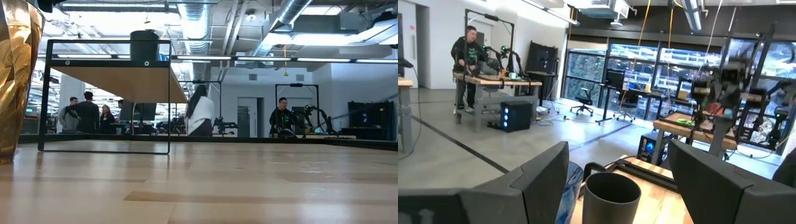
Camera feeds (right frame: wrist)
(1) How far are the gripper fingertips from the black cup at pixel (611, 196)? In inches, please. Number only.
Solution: 8.9
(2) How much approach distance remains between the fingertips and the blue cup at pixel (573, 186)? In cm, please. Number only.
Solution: 14.7
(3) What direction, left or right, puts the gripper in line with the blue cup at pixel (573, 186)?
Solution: left
